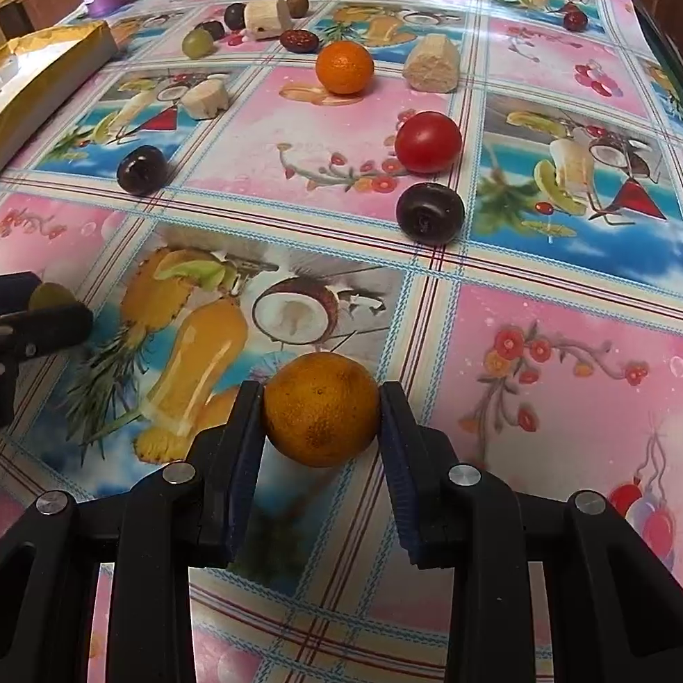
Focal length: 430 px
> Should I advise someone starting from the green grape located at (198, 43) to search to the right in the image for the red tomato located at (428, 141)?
Yes.
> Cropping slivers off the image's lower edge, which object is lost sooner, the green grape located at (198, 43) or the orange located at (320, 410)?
The orange.
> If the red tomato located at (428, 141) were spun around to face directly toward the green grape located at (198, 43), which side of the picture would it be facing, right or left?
Left.
